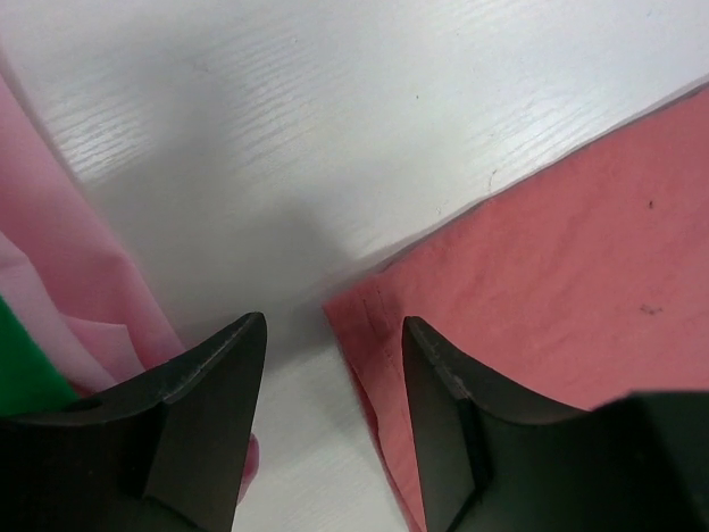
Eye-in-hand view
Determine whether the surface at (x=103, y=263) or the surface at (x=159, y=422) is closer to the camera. The surface at (x=159, y=422).
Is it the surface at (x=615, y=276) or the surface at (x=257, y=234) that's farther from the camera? The surface at (x=615, y=276).
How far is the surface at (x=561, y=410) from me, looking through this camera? Roughly 2.8 inches.
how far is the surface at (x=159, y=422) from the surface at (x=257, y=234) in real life Roughly 3.1 inches.
